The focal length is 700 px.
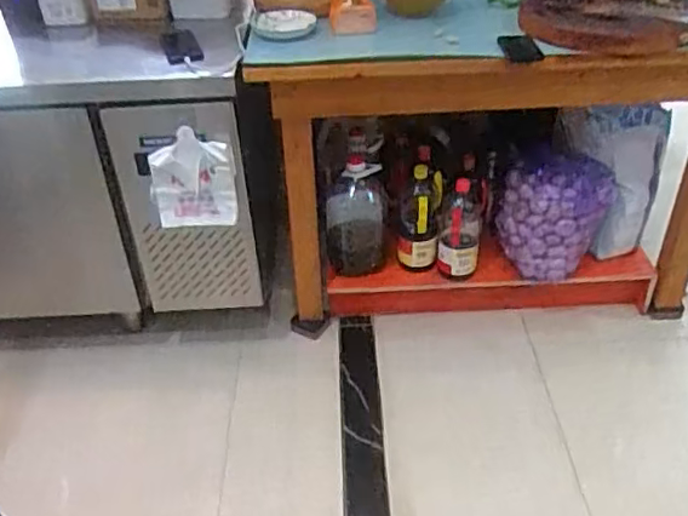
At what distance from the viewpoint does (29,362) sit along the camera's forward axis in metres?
2.03

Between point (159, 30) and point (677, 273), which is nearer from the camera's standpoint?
point (159, 30)

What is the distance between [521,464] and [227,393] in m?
0.78

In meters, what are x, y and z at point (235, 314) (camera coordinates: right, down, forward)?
(-0.323, 0.168, 2.095)

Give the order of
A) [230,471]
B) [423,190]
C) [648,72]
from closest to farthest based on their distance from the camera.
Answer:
[648,72], [230,471], [423,190]

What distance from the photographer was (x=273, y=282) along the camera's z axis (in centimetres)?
203.6

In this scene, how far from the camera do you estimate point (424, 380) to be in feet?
6.24

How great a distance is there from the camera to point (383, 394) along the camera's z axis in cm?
192.2

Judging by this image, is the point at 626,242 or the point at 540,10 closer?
the point at 540,10

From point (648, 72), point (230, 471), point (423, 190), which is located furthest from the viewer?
point (423, 190)

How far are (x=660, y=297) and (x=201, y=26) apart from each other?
4.882 feet

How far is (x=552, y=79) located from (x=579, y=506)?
0.97m

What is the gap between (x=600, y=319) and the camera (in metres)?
2.08

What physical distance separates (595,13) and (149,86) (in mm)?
1040

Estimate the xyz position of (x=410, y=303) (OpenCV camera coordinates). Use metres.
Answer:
(0.198, 0.136, 2.115)

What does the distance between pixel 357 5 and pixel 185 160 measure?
0.55 meters

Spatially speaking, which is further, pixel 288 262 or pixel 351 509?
pixel 288 262

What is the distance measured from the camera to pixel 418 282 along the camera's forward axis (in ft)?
6.61

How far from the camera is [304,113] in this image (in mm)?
1709

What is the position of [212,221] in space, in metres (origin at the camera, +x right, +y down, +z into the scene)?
(-0.314, -0.088, 1.683)

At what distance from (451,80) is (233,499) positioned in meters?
1.08

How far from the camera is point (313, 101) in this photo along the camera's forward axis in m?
1.65

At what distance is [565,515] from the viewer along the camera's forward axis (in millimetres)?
1598
